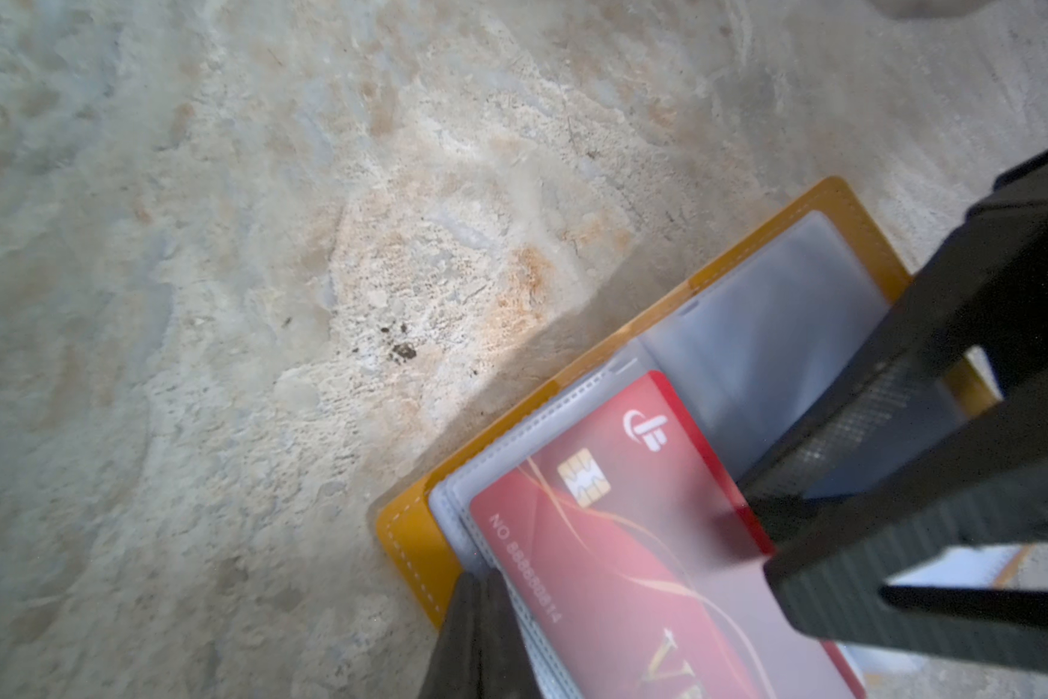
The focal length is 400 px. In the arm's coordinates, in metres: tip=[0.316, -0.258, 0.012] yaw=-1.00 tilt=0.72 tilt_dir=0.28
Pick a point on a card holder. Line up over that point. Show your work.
Card holder: pixel (415, 540)
Going straight down, the gripper lands at: (466, 584)
Error right in the picture ≈ -0.014 m
Error up in the picture ≈ 0.011 m
Picture right, in the arm's axes = (cos(yaw), sin(yaw)) = (cos(-1.00), sin(-1.00)) = (0.540, -0.841)
Picture up, in the arm's axes = (-sin(yaw), cos(yaw)) = (0.841, 0.540)
Move = error right * picture right + error up * picture up = -0.014 * (0.540, -0.841) + 0.011 * (0.841, 0.540) = (0.002, 0.018) m
New position = tip + move = (0.316, -0.258) + (0.002, 0.018) = (0.318, -0.240) m
Length of the move = sqrt(0.002^2 + 0.018^2) = 0.018 m
Already lined up (within 0.02 m)? 0.018 < 0.02, so yes
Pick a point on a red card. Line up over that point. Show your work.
Red card: pixel (608, 540)
Going straight down, the gripper lands at: (466, 584)
Error right in the picture ≈ 0.028 m
Error up in the picture ≈ 0.012 m
Picture right, in the arm's axes = (cos(yaw), sin(yaw)) = (cos(-1.00), sin(-1.00)) = (0.540, -0.841)
Picture up, in the arm's axes = (-sin(yaw), cos(yaw)) = (0.841, 0.540)
Move = error right * picture right + error up * picture up = 0.028 * (0.540, -0.841) + 0.012 * (0.841, 0.540) = (0.025, -0.017) m
New position = tip + move = (0.316, -0.258) + (0.025, -0.017) = (0.341, -0.275) m
Length of the move = sqrt(0.025^2 + (-0.017)^2) = 0.030 m
Already lined up (within 0.02 m)? 0.030 >= 0.02, so no
